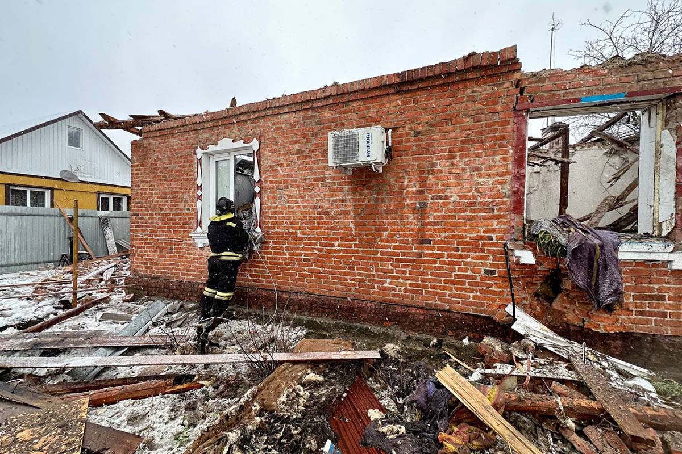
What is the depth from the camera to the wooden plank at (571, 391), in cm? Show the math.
Opposite edges: (550, 385), (587, 399)
Physical size across the view ≈ 34.4 cm
Apparent size = √((587 - 550)² + (399 - 385)²) = 40 px
Focal length ≈ 280 px
Depth = focal length × physical size / apparent size = 280 × 34.4 / 40 = 240.8 cm
